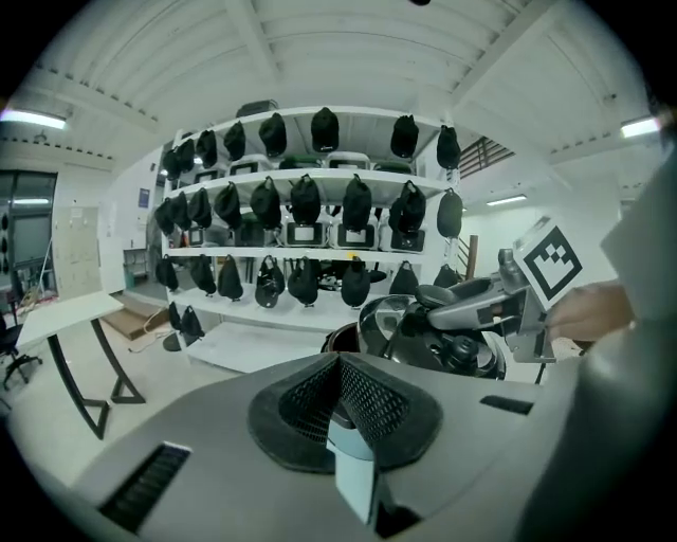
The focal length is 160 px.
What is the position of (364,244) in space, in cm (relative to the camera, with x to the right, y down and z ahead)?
(17.4, -18.2, 97.5)

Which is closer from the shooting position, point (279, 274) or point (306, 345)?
point (279, 274)

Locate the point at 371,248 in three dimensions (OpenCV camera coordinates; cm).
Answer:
(22.2, -15.7, 98.2)

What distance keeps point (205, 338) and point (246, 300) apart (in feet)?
2.486

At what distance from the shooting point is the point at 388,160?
1204mm

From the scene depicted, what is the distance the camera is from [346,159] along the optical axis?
88.6 cm

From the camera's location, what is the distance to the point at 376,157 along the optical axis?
1.182m

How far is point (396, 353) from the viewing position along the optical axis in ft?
0.533

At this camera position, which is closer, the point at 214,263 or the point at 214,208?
the point at 214,208

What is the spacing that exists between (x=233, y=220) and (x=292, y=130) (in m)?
0.719

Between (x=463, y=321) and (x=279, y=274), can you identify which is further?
(x=279, y=274)

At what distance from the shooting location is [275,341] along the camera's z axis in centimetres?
132.5

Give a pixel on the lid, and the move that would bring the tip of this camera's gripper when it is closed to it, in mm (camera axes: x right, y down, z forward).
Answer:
(394, 314), offset (79, 9, 118)

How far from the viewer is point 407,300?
25.0 cm

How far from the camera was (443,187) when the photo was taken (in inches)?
28.02

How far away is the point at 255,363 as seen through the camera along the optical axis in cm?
103.9

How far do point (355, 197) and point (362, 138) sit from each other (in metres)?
0.697

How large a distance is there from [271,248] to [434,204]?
106.7 cm
